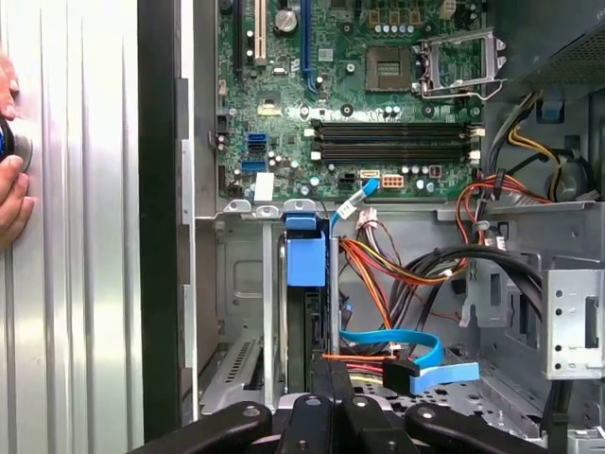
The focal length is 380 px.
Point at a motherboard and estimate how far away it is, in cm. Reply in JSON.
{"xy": [324, 111], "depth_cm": 34.5}
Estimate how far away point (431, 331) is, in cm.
36.7
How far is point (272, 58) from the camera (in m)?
0.346
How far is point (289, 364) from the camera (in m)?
0.214
